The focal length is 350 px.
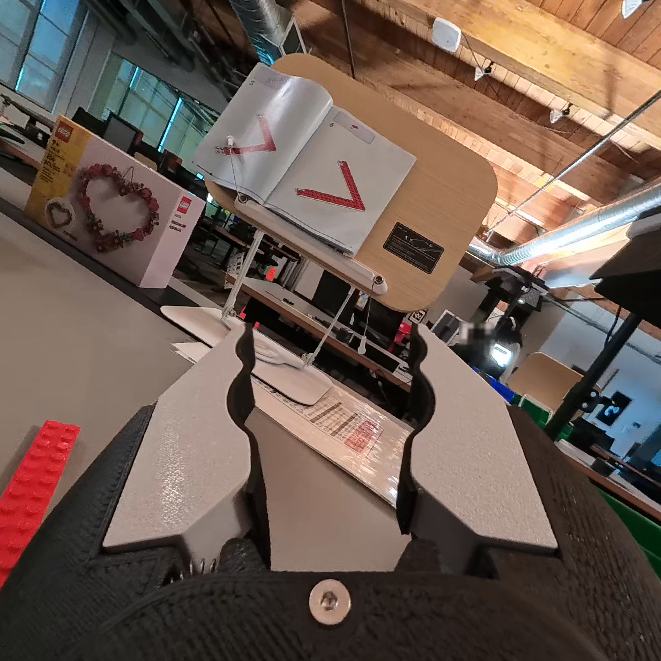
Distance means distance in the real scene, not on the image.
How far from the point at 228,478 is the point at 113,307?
0.376 meters

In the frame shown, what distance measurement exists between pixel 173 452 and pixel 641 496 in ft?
7.465

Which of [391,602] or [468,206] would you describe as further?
[468,206]

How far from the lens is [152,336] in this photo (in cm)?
36.0

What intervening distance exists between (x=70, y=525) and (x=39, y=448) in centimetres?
14.2

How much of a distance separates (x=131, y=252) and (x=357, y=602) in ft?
1.712

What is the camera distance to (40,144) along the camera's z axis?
8.397 ft

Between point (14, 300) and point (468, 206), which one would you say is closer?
point (14, 300)

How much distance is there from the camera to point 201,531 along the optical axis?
0.202ft

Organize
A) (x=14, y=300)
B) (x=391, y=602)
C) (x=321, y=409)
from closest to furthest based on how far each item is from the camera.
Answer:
(x=391, y=602) < (x=14, y=300) < (x=321, y=409)

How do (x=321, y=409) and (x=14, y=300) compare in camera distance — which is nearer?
(x=14, y=300)

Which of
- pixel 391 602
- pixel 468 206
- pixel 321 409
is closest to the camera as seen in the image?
pixel 391 602

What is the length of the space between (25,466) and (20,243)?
0.357 meters

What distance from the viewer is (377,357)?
170.2 centimetres

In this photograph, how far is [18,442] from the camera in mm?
171

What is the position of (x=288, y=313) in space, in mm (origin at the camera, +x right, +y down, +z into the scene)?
(-201, -73, 1704)

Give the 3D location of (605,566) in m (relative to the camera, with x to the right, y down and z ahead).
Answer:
(0.045, 0.039, 0.054)

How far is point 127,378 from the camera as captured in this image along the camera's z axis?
27.0 centimetres

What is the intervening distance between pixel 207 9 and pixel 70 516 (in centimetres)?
712.4

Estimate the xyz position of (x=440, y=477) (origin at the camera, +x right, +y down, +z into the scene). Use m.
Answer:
(0.023, 0.030, 0.070)

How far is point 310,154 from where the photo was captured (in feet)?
1.499

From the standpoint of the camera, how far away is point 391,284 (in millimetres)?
446

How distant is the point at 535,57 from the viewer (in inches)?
114.92
